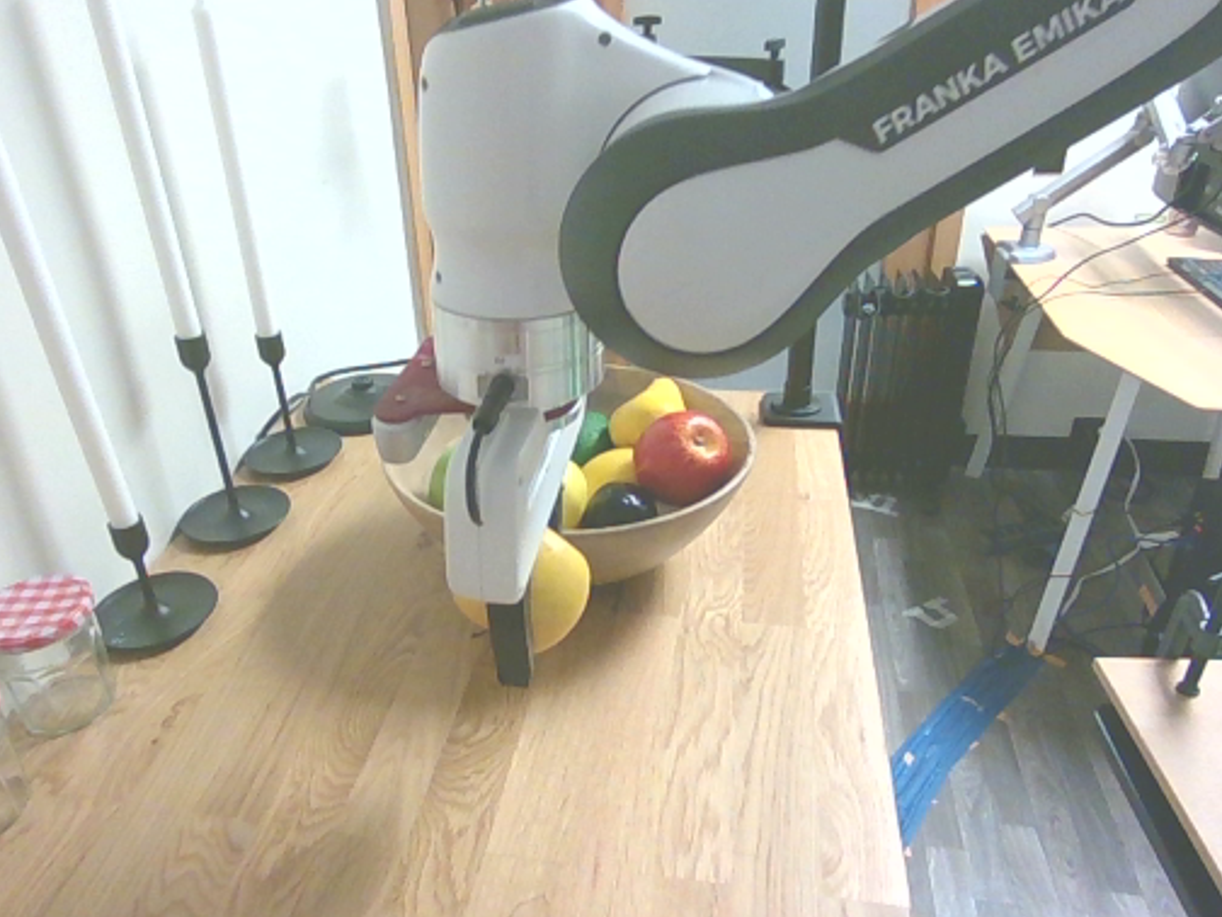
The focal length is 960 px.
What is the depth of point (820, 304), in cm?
34.3
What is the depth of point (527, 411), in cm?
46.6
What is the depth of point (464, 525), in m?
0.44
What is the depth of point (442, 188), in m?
0.42
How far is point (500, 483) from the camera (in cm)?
42.9
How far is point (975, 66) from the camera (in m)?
0.30
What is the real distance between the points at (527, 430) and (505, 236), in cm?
8.9
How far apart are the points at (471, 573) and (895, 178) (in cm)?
24.3
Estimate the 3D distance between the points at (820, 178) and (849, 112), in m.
0.02
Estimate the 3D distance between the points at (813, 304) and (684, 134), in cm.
7.5
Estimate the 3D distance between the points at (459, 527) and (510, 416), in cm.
6.1
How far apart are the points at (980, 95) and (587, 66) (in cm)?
16.0
